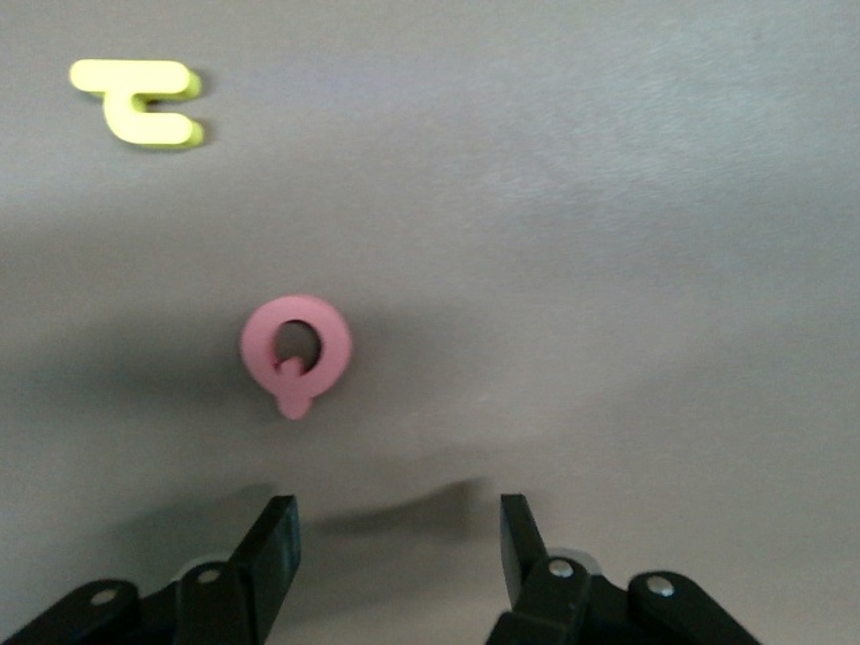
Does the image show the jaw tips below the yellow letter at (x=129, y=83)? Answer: yes
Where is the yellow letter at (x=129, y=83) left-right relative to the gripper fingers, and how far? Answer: 0.078 meters to the left
